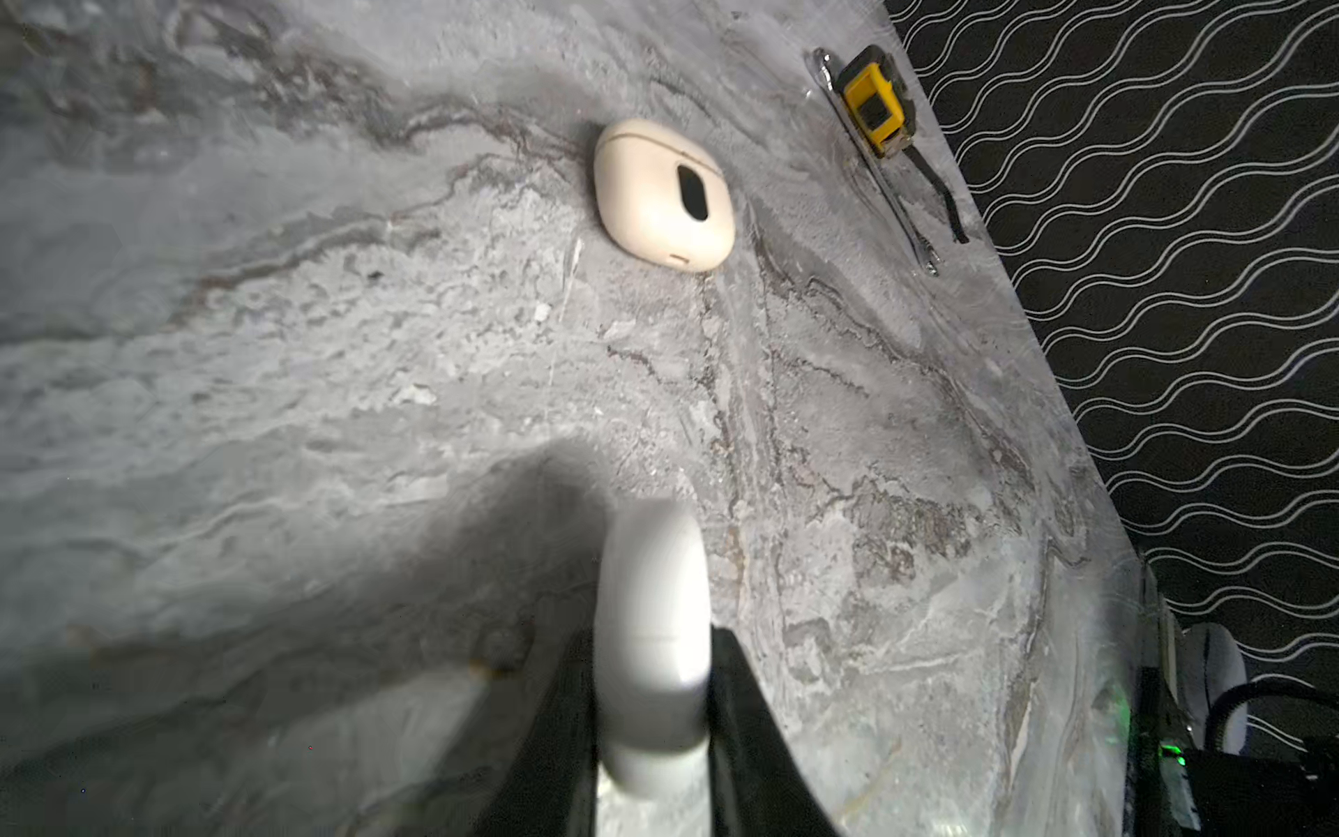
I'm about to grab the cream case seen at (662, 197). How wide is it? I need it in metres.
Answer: roughly 0.052 metres
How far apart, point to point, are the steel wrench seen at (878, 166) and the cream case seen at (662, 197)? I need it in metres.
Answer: ~0.298 metres
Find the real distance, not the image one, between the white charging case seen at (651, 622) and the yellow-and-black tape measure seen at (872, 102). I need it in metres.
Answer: roughly 0.395 metres
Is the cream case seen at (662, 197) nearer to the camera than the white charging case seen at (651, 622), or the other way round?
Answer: Should be the white charging case.
